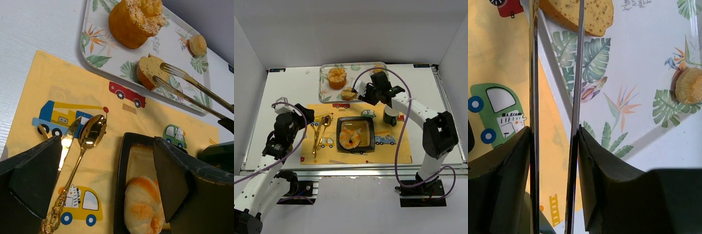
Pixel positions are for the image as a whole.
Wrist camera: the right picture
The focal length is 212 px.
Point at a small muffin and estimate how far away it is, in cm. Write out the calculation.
Pixel: (693, 85)
Edge pixels: (693, 68), (693, 104)
Span in pixels = 104 - 68 = 36 px
Physical span ≈ 6.3 cm
Depth = focal length × physical span / span in pixels = 212 × 6.3 / 36 = 37.1 cm
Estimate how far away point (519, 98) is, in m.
0.266
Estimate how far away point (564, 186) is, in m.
0.323
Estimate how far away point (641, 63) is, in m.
0.338
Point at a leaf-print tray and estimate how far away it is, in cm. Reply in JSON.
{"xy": [649, 45], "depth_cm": 33.7}
